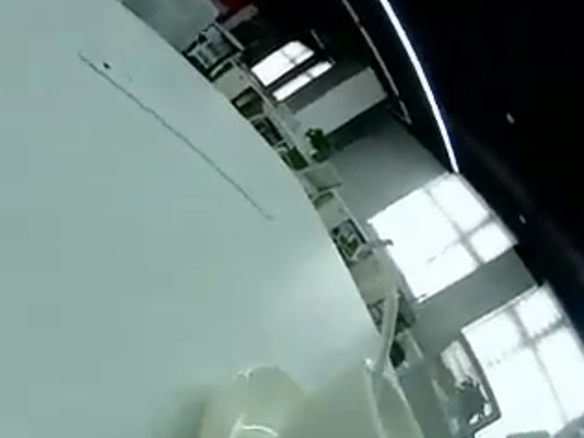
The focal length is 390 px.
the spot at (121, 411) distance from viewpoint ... 0.11 m
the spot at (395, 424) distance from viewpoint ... 0.16 m
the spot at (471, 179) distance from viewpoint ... 5.37 m
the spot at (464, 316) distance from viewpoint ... 4.50 m
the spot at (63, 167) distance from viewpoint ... 0.17 m
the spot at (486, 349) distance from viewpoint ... 4.08 m
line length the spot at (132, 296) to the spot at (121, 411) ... 0.06 m
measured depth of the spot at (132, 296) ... 0.16 m
